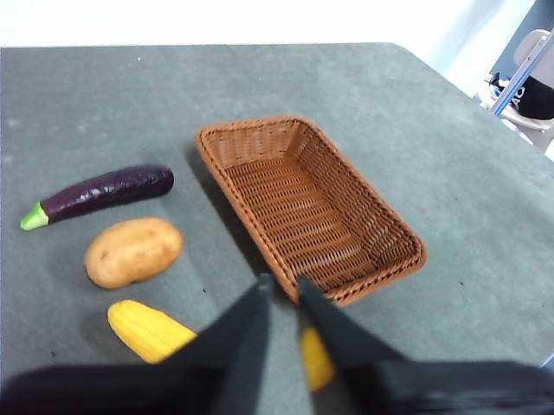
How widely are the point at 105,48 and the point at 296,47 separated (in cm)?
41.7

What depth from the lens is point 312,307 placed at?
4.06 inches

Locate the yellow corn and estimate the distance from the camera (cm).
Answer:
(147, 330), 34.1 cm

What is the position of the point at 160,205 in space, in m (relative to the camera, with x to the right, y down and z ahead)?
(-0.153, -0.004, 0.490)

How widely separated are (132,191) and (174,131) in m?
0.166

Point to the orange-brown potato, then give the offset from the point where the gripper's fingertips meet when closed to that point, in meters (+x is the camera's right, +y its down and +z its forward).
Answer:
[134,252], offset (-0.142, 0.016, 0.242)

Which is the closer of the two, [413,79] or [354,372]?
[354,372]

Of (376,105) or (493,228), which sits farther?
(376,105)

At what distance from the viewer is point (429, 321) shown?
480 mm

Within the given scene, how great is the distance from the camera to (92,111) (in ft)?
1.892

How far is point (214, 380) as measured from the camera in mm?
67

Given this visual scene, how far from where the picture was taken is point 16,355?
33.3 centimetres

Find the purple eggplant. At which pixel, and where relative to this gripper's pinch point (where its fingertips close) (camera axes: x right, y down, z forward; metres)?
[104,191], offset (-0.201, -0.046, 0.310)

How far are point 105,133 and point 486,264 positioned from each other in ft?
1.896

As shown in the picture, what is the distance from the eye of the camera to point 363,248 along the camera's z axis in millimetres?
522

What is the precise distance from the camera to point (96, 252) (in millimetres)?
372

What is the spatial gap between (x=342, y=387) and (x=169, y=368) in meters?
0.034

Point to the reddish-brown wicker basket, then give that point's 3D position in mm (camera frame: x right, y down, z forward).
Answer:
[308,202], at (36, -8, 555)

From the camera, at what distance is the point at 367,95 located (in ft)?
2.778

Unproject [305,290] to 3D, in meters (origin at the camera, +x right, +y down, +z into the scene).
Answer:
(0.007, 0.024, 0.115)

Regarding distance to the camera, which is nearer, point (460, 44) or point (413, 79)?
point (413, 79)
